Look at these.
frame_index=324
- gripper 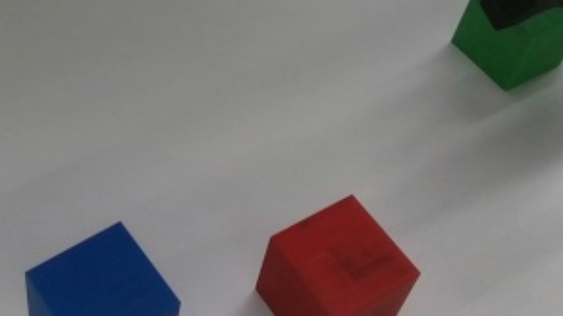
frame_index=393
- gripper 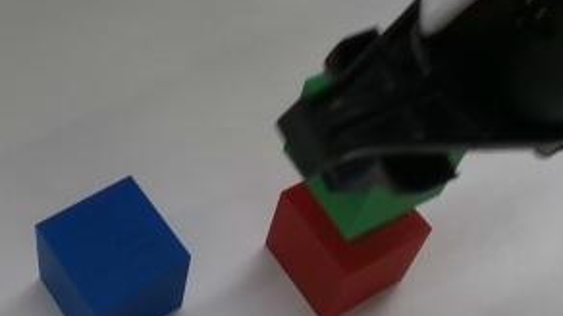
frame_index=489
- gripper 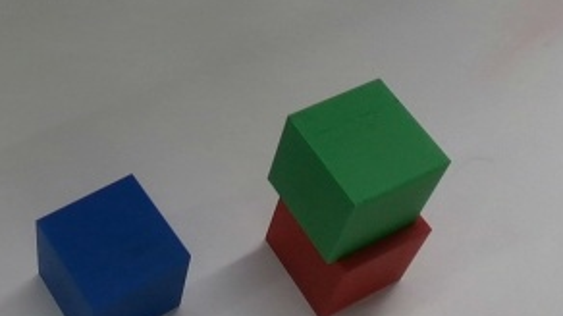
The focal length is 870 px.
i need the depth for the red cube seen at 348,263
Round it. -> About 38 cm from the camera.
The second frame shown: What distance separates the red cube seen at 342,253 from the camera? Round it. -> Around 38 cm.
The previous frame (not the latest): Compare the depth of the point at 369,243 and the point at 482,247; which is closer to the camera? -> The point at 369,243 is nearer the lens.
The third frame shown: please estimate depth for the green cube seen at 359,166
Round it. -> Maybe 34 cm.
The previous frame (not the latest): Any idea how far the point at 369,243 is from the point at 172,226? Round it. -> Somewhere around 10 cm.
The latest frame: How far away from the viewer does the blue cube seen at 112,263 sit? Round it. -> Approximately 36 cm.
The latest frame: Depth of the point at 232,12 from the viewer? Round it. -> Maybe 50 cm.
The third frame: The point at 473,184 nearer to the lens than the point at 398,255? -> No.
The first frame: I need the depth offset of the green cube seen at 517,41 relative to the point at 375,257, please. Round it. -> By about 11 cm.
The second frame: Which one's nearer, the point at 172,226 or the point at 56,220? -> It looks like the point at 56,220 is nearer.
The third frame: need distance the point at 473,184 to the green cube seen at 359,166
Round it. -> I get 14 cm.
